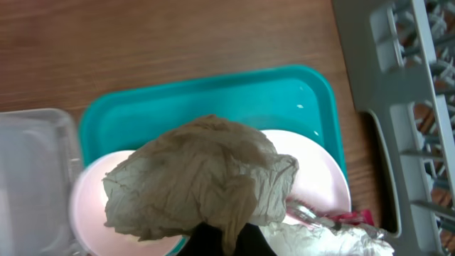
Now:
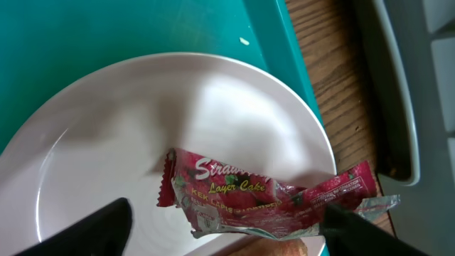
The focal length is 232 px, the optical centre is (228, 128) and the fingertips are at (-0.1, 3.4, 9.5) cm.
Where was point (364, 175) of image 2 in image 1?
[366, 216]
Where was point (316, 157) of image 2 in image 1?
[341, 201]
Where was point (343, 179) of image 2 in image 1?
[353, 215]
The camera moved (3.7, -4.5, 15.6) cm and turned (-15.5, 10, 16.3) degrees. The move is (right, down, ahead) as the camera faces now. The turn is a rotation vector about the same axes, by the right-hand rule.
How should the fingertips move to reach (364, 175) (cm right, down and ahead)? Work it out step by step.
In image 1: (366, 216)
Lens distortion: small
With the camera's turn undone = (366, 216) rotated by (15.5, -10, -16.3) degrees = (320, 115)
Shift in y = 115 - 175 = -60 px
Pixels from centre = 115 - 128 = -13 px
Depth = (focal length × move down - pixels from centre × move ahead) / shift = (232 × (-4.5) - (-13) × 15.6) / (-60) = (-1044 - (-202.8)) / (-60) = -841.2 / (-60) = 14.0 cm
Right of the camera = (x - centre x) × depth / focal length = (364 - 228) × 14.0 / 232 = 8.2 cm
Down from the camera = (y - centre y) × depth / focal length = (175 - 128) × 14.0 / 232 = 2.8 cm
Offset = (right, down, depth) - fingertips = (8.2, 2.8, 14.0) - (-0.1, 3.4, 9.5) = (8.3, -0.6, 4.5) cm
Between the fingers? no
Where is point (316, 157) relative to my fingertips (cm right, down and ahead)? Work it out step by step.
In image 1: (341, 201)
Lens distortion: small
With the camera's turn undone = (341, 201) rotated by (15.5, -10, -16.3) degrees = (298, 109)
Shift in y = 109 - 157 = -48 px
Pixels from centre = 109 - 128 = -19 px
Depth = (focal length × move down - pixels from centre × move ahead) / shift = (232 × (-4.5) - (-19) × 15.6) / (-48) = (-1044 - (-296.4)) / (-48) = -747.6 / (-48) = 15.6 cm
Right of the camera = (x - centre x) × depth / focal length = (316 - 228) × 15.6 / 232 = 5.9 cm
Down from the camera = (y - centre y) × depth / focal length = (157 - 128) × 15.6 / 232 = 1.9 cm
Offset = (right, down, depth) - fingertips = (5.9, 1.9, 15.6) - (-0.1, 3.4, 9.5) = (6.0, -1.5, 6.1) cm
Between the fingers? no
